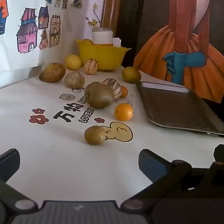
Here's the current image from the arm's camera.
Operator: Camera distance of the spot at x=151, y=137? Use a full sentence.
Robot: From where the picture was taken, the spot at x=151, y=137 is about 31.6 centimetres away.
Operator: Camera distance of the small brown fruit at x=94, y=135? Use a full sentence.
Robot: From where the picture was taken, the small brown fruit at x=94, y=135 is about 25.0 centimetres away.
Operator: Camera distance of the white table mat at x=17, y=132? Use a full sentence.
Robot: From where the picture was taken, the white table mat at x=17, y=132 is about 23.7 centimetres away.
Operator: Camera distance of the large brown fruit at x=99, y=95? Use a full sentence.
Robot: From where the picture was taken, the large brown fruit at x=99, y=95 is about 35.5 centimetres away.
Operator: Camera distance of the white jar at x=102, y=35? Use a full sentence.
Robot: From where the picture was taken, the white jar at x=102, y=35 is about 65.5 centimetres away.
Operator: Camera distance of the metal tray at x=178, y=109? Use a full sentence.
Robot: From where the picture was taken, the metal tray at x=178, y=109 is about 47.1 centimetres away.
